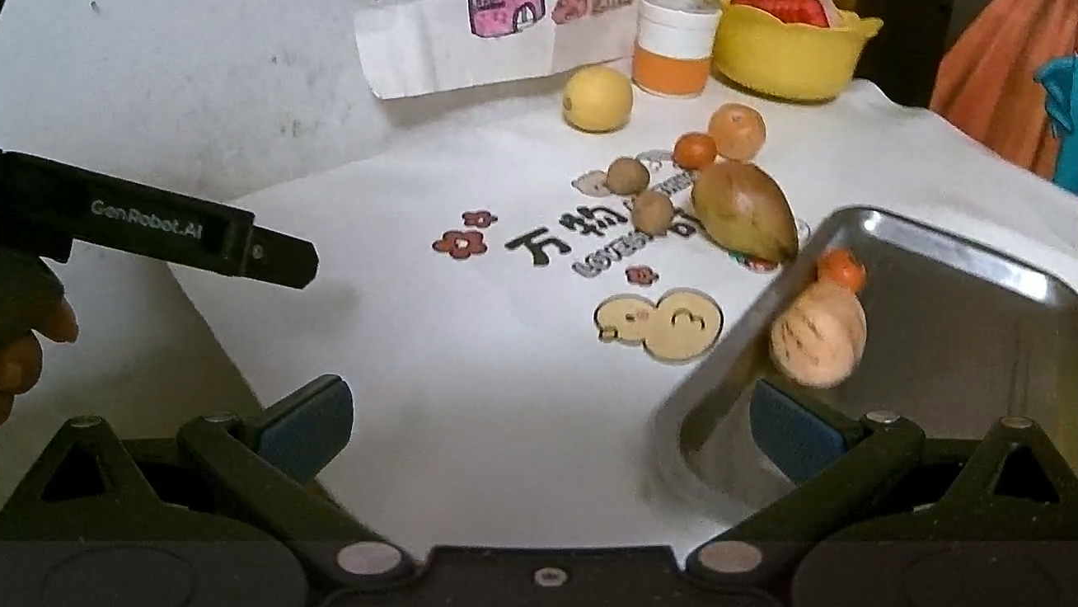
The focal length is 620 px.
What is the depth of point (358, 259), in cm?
33.8
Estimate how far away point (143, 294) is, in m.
0.346
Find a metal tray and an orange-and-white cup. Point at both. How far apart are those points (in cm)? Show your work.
Metal tray: at (977, 339), depth ≈ 30.0 cm
Orange-and-white cup: at (674, 19), depth ≈ 56.5 cm
Gap across the image ≈ 30.0 cm
Depth gap = 56.5 - 30.0 = 26.5 cm
Distance = √(gap across the image² + depth gap²) = √(30.0² + 26.5²) = 40.0 cm
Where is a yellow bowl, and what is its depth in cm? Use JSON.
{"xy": [807, 63], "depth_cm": 58.3}
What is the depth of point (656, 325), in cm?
30.9
